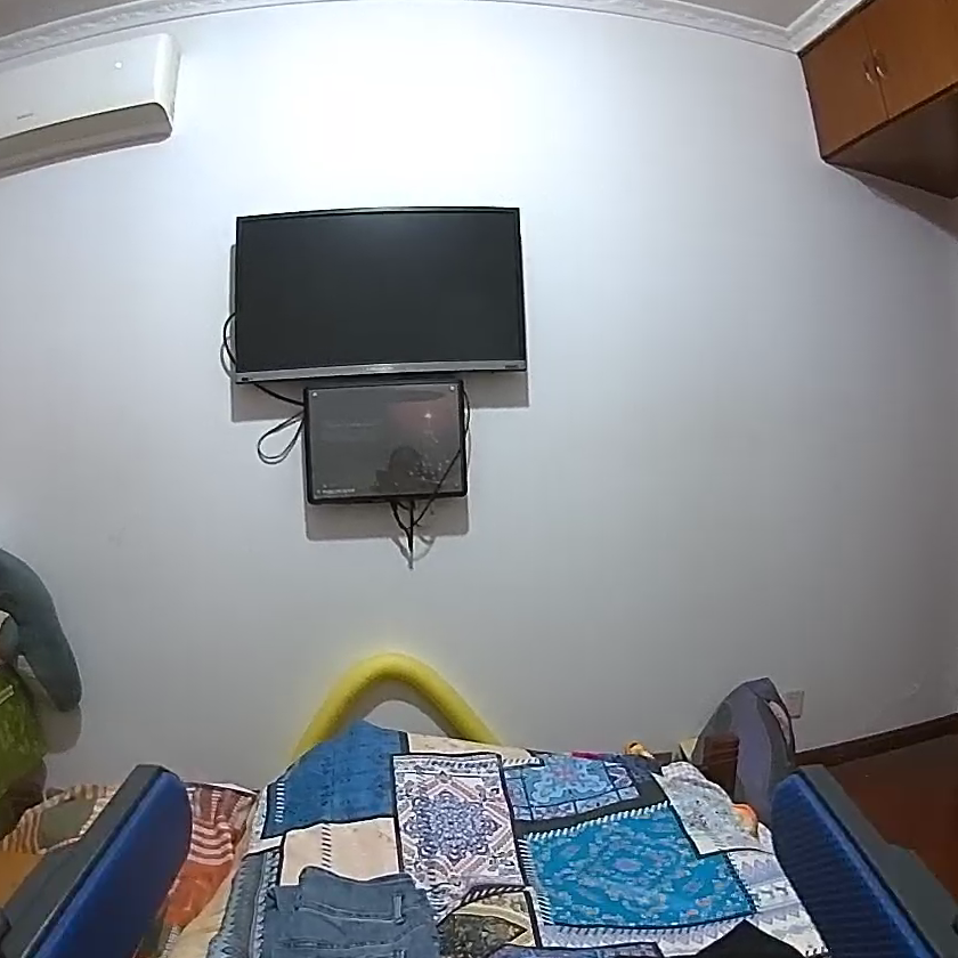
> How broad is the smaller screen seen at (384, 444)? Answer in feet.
1.3ft
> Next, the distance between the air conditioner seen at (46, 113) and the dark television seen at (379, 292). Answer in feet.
3.7ft
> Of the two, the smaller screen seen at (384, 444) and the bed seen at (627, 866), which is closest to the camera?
the bed
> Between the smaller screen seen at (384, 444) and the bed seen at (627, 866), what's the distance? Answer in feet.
3.8ft
